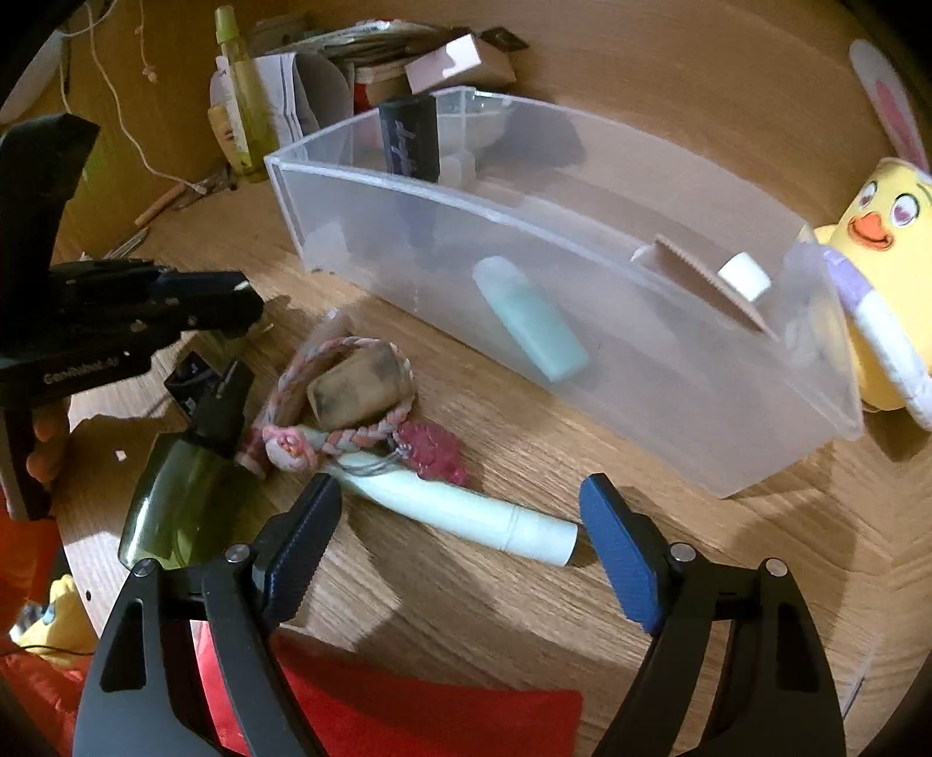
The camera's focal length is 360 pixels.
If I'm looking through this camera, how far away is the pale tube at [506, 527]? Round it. about 10cm
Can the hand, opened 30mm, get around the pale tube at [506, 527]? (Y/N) Y
